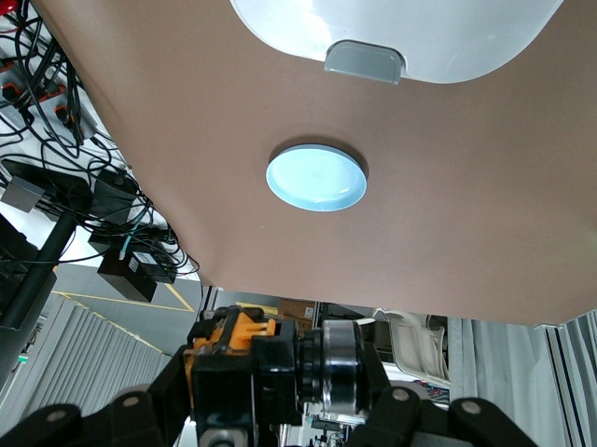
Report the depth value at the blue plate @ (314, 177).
26.5 inches
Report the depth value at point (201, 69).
20.0 inches
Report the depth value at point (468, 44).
10.7 inches
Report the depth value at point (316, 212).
30.8 inches
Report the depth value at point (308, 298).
49.4 inches
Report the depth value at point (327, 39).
11.2 inches
